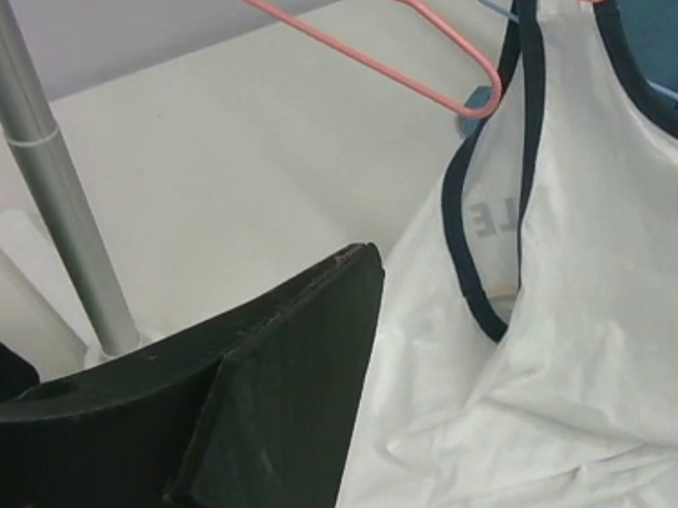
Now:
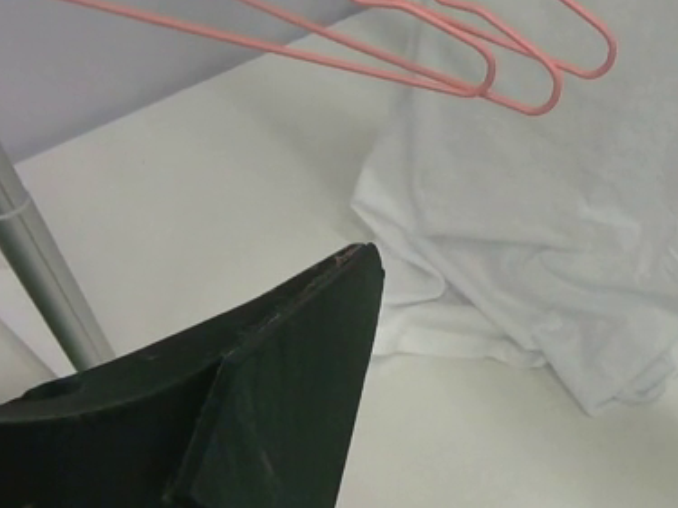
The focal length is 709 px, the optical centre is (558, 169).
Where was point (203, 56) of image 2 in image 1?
[224, 16]
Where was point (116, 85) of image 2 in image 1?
[136, 37]
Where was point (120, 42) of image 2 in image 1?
out of view
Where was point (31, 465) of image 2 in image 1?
on the gripper
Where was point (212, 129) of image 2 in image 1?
[229, 88]
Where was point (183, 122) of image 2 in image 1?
[200, 79]
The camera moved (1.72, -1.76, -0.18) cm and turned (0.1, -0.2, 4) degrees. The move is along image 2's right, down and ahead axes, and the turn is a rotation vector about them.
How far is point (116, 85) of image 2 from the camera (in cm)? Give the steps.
Match in image 1: (136, 37)
Lens distortion: small
With the camera's turn undone = (136, 37) rotated by (-0.1, 0.2, -4) degrees = (131, 68)
Parallax in y = 68 - 85 = -17 px
Pixels from centre = 68 - 169 = -101 px
Depth = (focal length × move down - pixels from centre × move ahead) / parallax = (709 × (-1.76) - (-101) × (-0.18)) / (-17) = (-1247.84 - 18.18) / (-17) = -1266.02 / (-17) = 74.5 cm
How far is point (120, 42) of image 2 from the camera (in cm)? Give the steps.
Match in image 1: out of view, so can't triangulate
Depth by eye ≈ 71.4 cm
